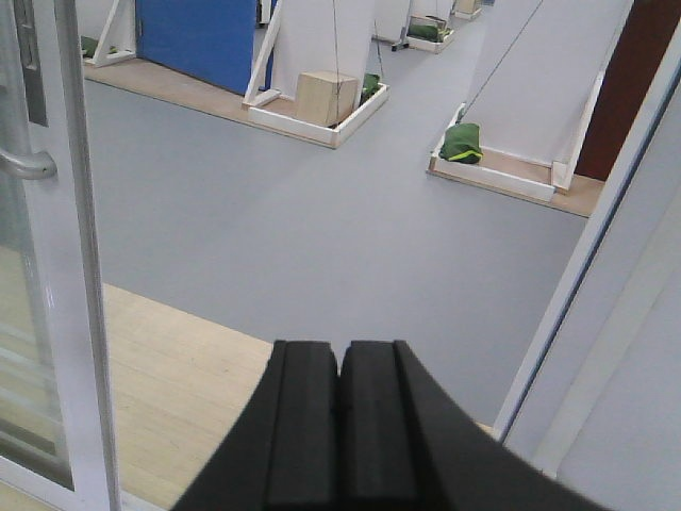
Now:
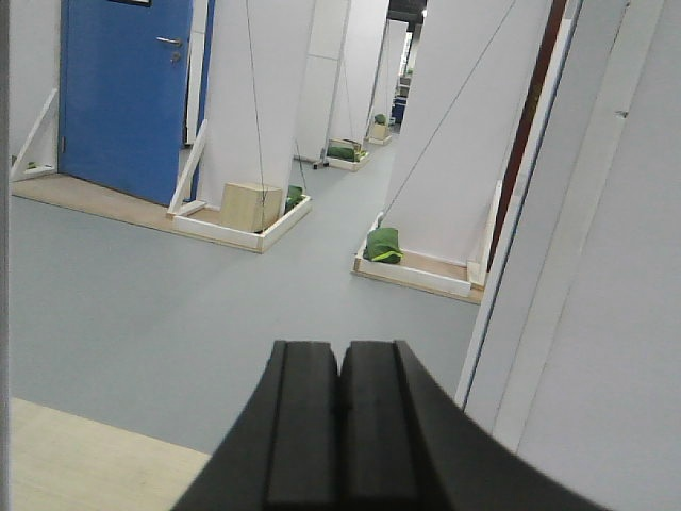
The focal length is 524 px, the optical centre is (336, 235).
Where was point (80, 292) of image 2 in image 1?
[164, 184]
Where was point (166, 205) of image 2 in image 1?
[242, 95]
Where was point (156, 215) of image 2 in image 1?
[233, 105]
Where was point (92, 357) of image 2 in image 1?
[177, 249]
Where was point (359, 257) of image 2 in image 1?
[435, 155]
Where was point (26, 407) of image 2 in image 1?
[122, 295]
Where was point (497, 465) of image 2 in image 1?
on the gripper
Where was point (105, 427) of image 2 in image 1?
[191, 317]
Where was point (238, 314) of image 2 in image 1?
[311, 213]
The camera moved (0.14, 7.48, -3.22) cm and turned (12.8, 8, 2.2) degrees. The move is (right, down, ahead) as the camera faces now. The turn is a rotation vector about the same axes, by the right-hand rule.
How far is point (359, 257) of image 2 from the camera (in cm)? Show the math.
Match in image 1: (435, 155)
Lens distortion: small
With the camera's turn undone = (435, 155) rotated by (-12.8, -8, -2.2) degrees = (359, 271)
Shift in y = 271 - 257 = 14 px
Pixels from centre = 271 - 235 = 36 px
Depth = (focal length × move down - pixels from centre × move ahead) / shift = (524 × 7.48 - 36 × (-3.22)) / 14 = (3919.52 - (-115.92)) / 14 = 4035.44 / 14 = 288.2 cm
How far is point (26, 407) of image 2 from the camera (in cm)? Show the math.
Match in image 1: (122, 295)
Lens distortion: small
With the camera's turn undone = (122, 295) rotated by (-12.8, -8, -2.2) degrees = (20, 439)
Shift in y = 439 - 407 = 32 px
Pixels from centre = 439 - 235 = 204 px
Depth = (focal length × move down - pixels from centre × move ahead) / shift = (524 × 7.48 - 204 × (-3.22)) / 32 = (3919.52 - (-656.88)) / 32 = 4576.4 / 32 = 143.0 cm
